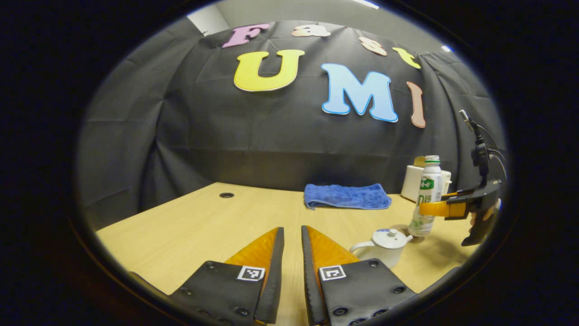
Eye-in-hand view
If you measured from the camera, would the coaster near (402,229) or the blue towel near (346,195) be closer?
coaster
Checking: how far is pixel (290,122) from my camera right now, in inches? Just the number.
23.0
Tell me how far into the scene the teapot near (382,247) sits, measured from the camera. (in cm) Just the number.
13.7
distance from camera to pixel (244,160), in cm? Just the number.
62.2
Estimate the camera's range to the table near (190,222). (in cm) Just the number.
27.3
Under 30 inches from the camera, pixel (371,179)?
yes
